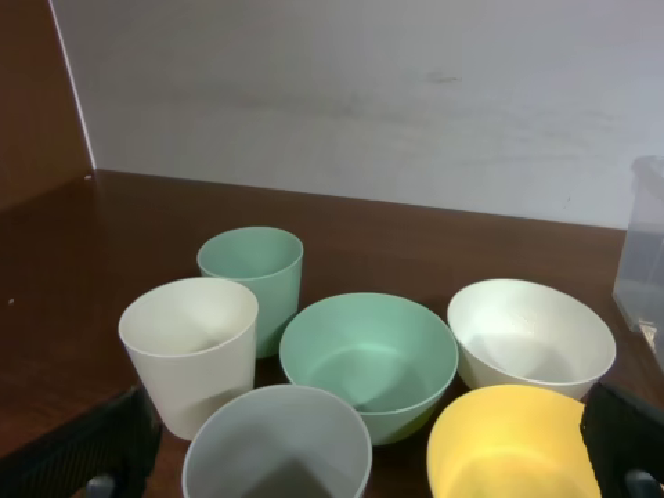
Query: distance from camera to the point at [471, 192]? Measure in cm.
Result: 60.1 cm
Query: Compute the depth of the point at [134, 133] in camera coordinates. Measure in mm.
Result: 706 mm
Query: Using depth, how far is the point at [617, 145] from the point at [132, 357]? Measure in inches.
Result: 22.2 in
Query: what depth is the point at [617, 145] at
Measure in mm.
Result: 520 mm
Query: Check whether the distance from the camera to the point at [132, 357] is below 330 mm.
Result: yep
